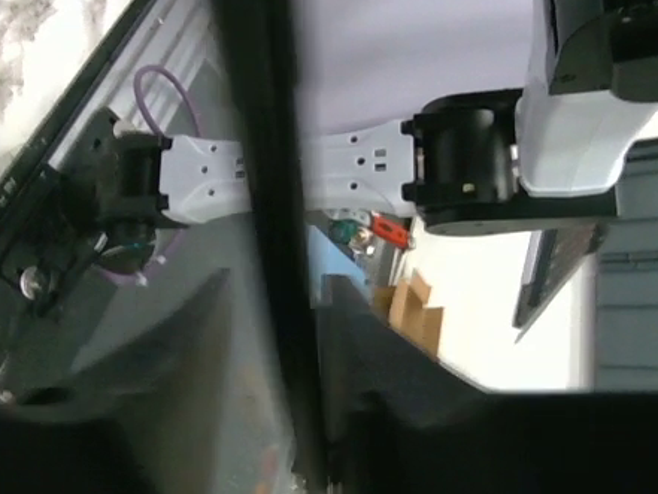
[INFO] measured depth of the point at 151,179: 446 mm.
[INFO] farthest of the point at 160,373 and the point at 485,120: The point at 485,120.
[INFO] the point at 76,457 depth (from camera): 46 mm.
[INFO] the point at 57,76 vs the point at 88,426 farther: The point at 57,76.
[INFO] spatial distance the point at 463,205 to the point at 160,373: 326 mm.
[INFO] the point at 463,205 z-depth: 386 mm.
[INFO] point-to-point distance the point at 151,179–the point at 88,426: 421 mm.
